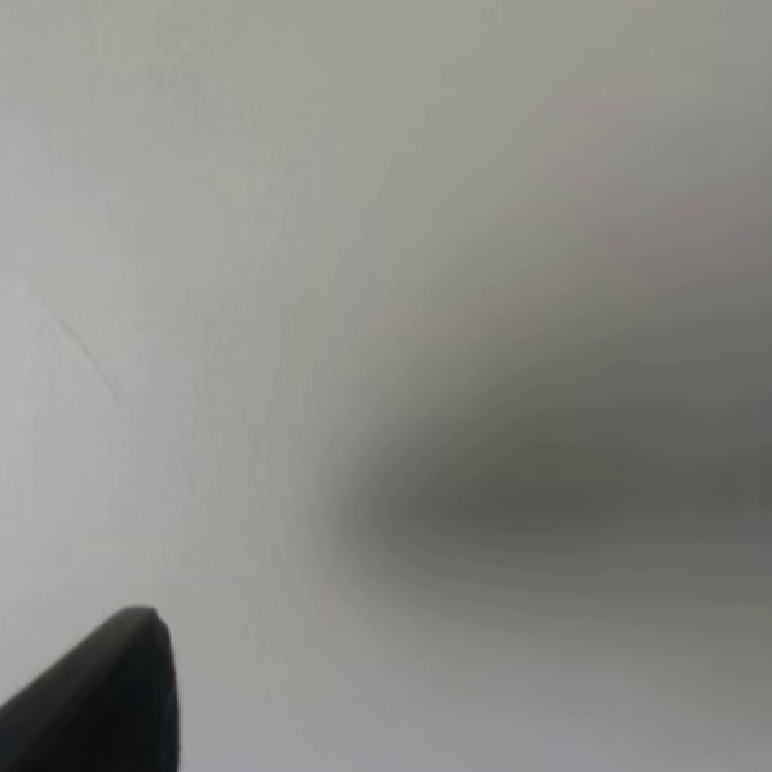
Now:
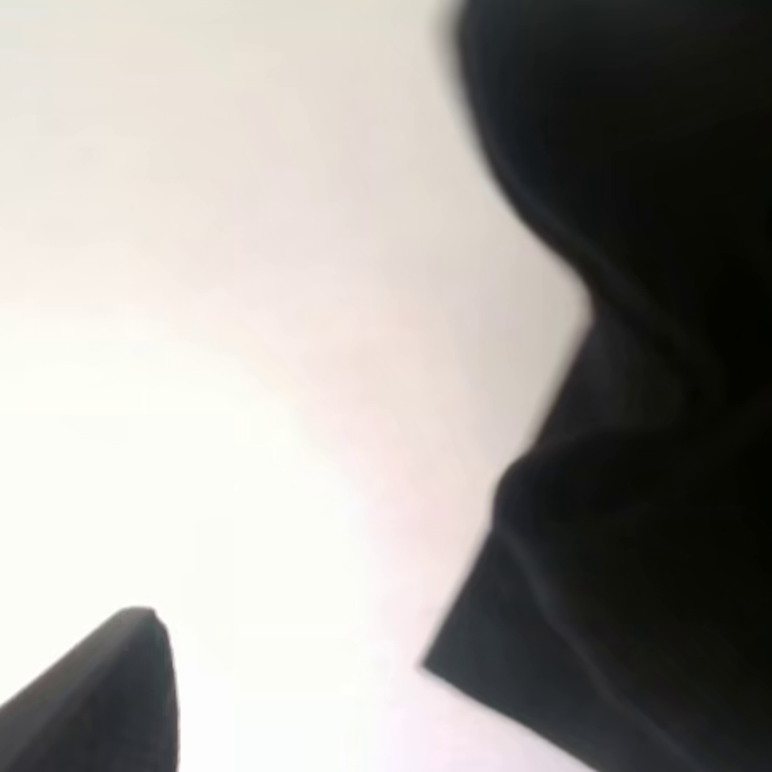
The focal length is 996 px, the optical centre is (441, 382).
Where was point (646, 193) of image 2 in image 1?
out of view
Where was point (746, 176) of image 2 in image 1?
out of view
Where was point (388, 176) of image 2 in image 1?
out of view
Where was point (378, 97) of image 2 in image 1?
out of view
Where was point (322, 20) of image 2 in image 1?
out of view
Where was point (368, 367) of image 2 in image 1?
out of view
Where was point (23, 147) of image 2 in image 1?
out of view
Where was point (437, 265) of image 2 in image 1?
out of view
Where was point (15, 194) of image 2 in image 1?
out of view
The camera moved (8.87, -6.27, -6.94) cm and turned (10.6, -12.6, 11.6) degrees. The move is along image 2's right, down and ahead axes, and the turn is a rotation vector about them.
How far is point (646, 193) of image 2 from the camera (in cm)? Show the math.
Same point in image 1: out of view, so can't triangulate
Depth by eye ≈ 18.5 cm
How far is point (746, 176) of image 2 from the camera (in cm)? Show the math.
Same point in image 1: out of view, so can't triangulate
Depth by eye ≈ 18.0 cm
